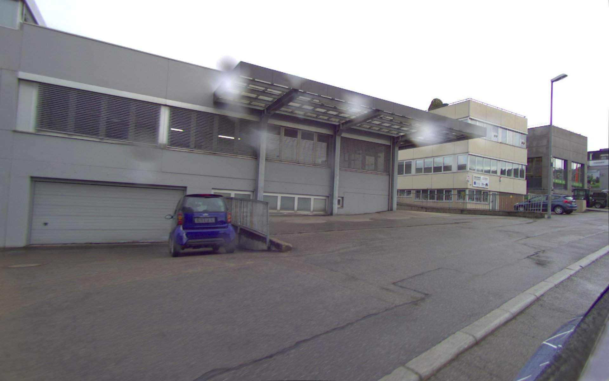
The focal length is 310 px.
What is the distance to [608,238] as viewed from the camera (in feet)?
32.8

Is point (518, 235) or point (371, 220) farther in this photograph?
point (371, 220)

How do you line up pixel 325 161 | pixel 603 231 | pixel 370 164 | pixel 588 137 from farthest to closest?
1. pixel 588 137
2. pixel 370 164
3. pixel 325 161
4. pixel 603 231

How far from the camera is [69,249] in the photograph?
464 inches

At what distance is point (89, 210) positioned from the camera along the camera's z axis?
498 inches

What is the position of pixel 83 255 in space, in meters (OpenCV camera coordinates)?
(-6.74, 2.04, 9.80)

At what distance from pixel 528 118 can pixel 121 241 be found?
39.1 m

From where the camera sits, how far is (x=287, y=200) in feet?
54.9

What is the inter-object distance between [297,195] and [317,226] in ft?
17.9

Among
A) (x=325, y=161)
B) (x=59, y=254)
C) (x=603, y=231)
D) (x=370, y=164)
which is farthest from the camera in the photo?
(x=370, y=164)

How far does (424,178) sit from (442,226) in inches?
881

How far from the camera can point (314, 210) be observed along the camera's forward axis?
17.5 m

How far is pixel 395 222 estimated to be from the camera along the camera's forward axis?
1402 centimetres

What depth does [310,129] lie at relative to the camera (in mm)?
17294

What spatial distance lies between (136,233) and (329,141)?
10.8 meters

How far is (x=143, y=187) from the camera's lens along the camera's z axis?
13.5 m

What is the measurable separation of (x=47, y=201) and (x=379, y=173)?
16.5 metres

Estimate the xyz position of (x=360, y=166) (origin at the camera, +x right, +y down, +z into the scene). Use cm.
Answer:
(364, -118, 1902)

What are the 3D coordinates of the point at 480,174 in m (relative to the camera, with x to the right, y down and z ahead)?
(16.72, -1.09, 29.33)

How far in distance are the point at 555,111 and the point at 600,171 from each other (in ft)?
137

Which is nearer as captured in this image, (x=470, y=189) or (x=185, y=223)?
(x=185, y=223)

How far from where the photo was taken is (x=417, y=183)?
34.0 metres

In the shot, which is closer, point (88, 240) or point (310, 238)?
point (310, 238)
